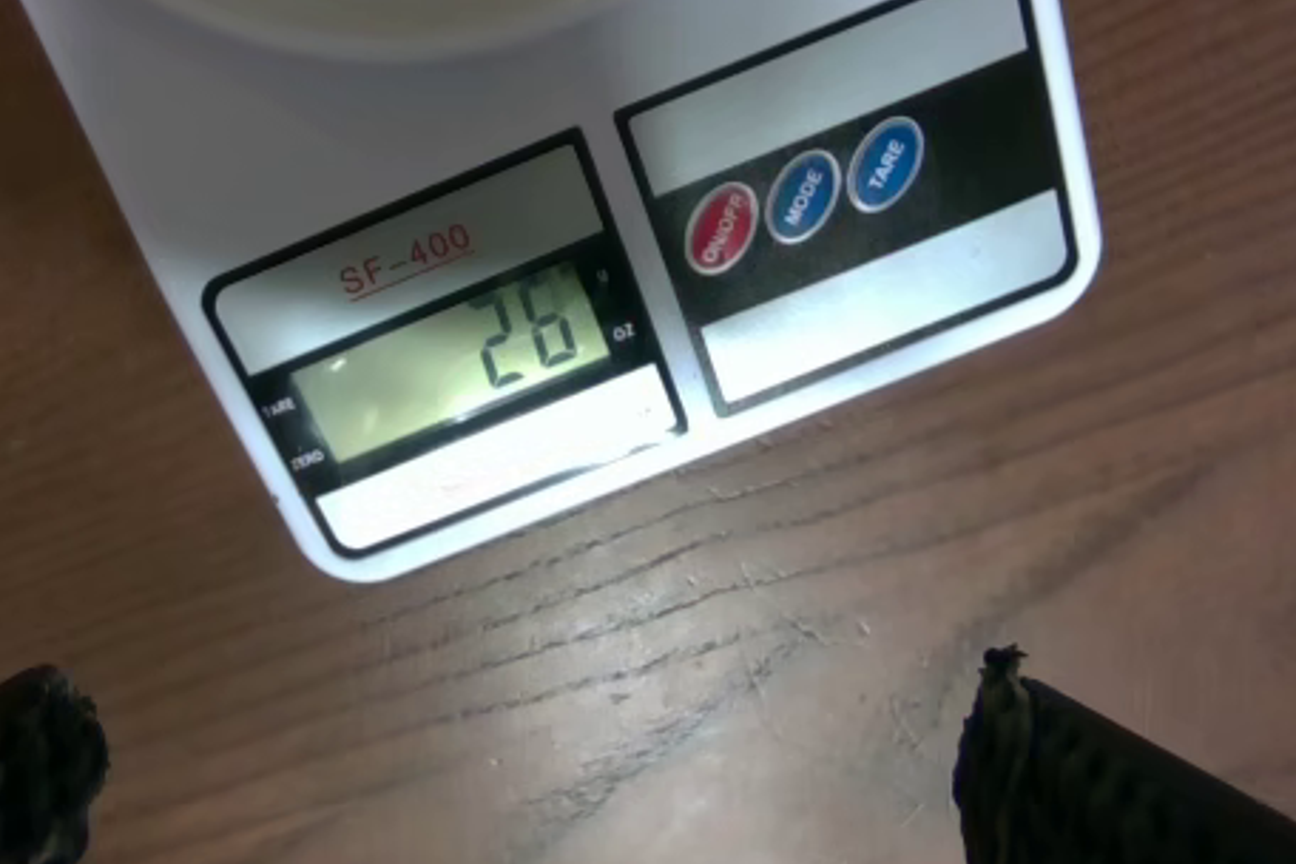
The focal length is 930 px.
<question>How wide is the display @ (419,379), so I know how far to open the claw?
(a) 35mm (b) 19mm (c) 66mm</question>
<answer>b</answer>
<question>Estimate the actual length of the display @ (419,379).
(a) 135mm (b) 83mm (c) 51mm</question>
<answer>c</answer>
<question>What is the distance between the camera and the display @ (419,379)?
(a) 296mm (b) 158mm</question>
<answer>b</answer>
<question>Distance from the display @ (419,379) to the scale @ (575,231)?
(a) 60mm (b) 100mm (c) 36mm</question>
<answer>c</answer>
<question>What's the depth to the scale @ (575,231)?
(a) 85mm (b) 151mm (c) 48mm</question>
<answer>b</answer>
